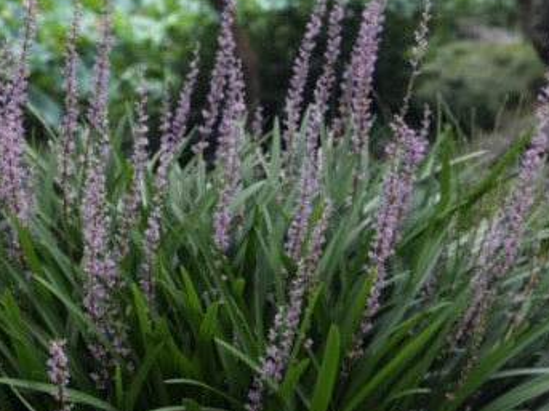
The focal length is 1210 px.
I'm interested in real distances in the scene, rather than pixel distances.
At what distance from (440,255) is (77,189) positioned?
1012 mm

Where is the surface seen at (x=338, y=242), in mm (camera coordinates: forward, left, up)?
(3149, -165, -96)

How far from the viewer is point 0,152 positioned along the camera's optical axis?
2877mm

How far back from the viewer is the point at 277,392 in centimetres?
258

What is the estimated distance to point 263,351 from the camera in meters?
2.79

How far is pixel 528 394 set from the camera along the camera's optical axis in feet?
10.0

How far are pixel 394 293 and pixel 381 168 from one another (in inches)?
28.3

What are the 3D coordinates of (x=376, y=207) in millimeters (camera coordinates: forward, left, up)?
(3469, -291, -5)

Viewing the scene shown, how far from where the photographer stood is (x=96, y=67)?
9.90 ft

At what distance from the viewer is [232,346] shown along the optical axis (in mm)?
2819

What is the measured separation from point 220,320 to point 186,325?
91 millimetres

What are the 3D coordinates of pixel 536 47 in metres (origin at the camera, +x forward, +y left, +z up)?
(7.18, -1.53, 0.93)

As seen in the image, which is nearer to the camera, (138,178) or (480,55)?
(138,178)

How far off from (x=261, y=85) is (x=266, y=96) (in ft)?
0.60

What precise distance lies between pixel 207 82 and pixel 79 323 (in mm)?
5207

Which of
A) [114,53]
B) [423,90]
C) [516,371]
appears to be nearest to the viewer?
[516,371]

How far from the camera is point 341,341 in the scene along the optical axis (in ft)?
9.36

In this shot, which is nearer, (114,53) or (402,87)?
(402,87)

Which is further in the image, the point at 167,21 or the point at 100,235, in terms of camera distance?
the point at 167,21

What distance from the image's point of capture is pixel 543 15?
278 inches

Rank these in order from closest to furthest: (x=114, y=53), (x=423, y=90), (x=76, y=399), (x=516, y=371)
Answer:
1. (x=76, y=399)
2. (x=516, y=371)
3. (x=423, y=90)
4. (x=114, y=53)

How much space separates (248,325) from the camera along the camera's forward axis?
9.51 ft

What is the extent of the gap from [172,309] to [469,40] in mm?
7228
